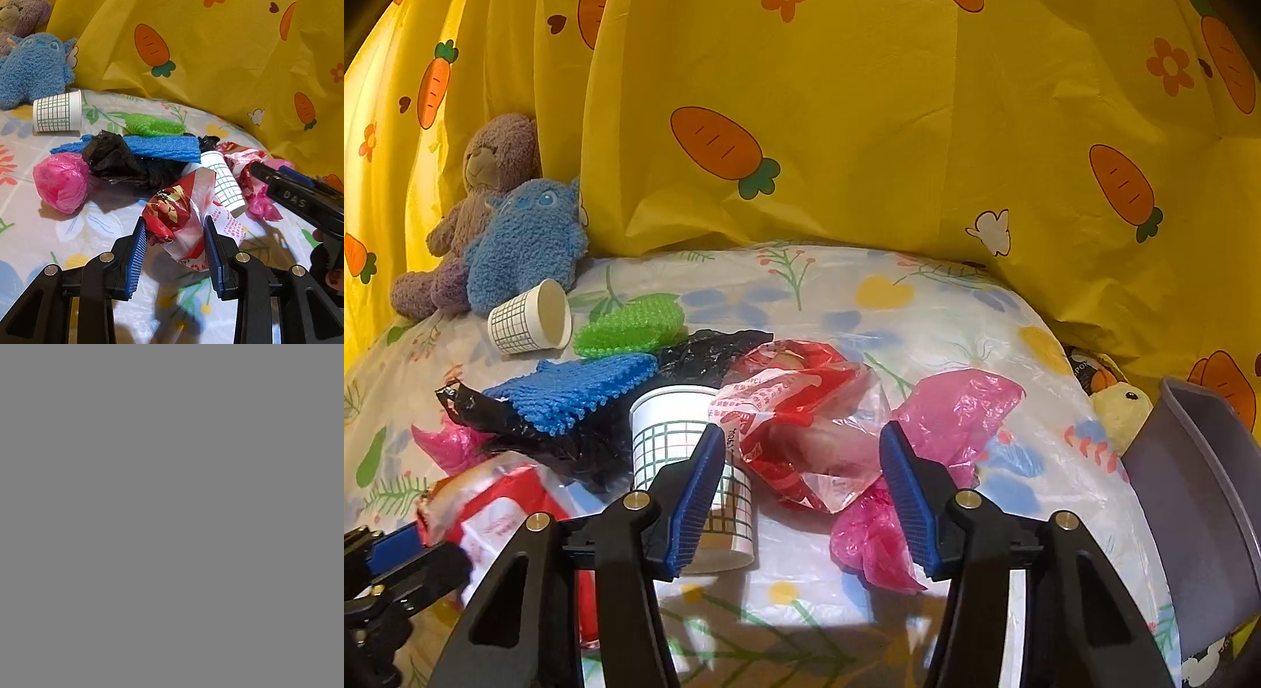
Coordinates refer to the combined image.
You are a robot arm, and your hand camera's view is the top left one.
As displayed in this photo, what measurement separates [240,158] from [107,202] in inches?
6.56

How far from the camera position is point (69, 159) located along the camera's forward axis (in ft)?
0.496

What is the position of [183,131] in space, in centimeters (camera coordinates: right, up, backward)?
(1.6, 5.5, -25.2)

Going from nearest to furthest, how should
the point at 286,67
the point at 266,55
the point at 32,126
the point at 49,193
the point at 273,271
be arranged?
the point at 273,271
the point at 49,193
the point at 32,126
the point at 266,55
the point at 286,67

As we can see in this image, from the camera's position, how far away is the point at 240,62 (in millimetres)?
391

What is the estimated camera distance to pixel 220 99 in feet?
1.577

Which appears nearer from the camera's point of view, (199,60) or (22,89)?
(22,89)

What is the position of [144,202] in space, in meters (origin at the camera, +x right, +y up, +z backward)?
(-0.032, -0.036, -0.219)

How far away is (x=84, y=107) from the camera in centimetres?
33.7

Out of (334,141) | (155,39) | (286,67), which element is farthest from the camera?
(334,141)

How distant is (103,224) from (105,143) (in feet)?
0.266

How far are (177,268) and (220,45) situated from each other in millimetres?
476

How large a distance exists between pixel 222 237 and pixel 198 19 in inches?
20.11

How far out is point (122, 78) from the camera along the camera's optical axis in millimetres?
408

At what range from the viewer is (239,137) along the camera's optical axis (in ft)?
1.579

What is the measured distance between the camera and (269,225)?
26.5 centimetres

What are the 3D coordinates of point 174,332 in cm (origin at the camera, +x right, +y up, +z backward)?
(0.1, -12.7, -11.1)

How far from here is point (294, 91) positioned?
1.670 feet

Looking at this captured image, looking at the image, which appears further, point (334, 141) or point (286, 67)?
point (334, 141)

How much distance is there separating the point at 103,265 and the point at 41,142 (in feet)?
0.790

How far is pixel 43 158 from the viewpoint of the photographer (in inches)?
8.21

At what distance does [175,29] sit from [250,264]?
52.0 centimetres

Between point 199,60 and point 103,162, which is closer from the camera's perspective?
point 103,162
